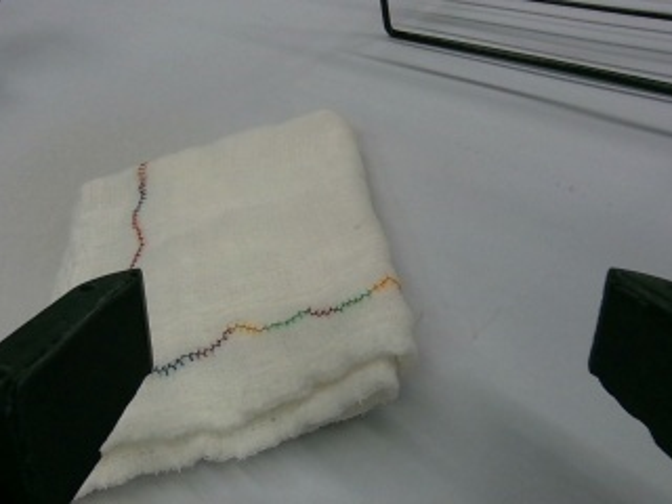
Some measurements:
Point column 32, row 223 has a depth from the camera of 9.1 inches.
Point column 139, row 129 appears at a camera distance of 10.6 inches.
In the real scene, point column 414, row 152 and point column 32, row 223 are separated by 7.8 inches, point to point.
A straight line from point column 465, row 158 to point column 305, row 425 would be 5.2 inches long.
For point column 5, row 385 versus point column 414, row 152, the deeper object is point column 414, row 152.
